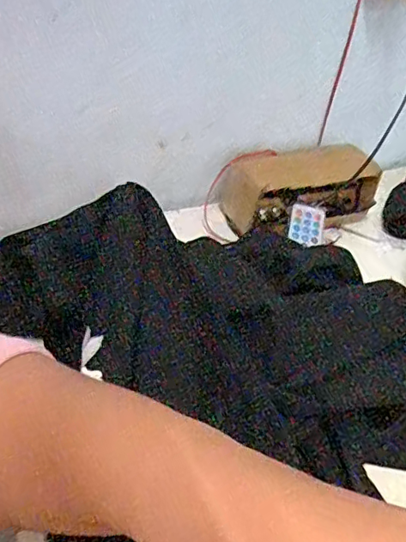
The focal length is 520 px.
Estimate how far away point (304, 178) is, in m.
0.601
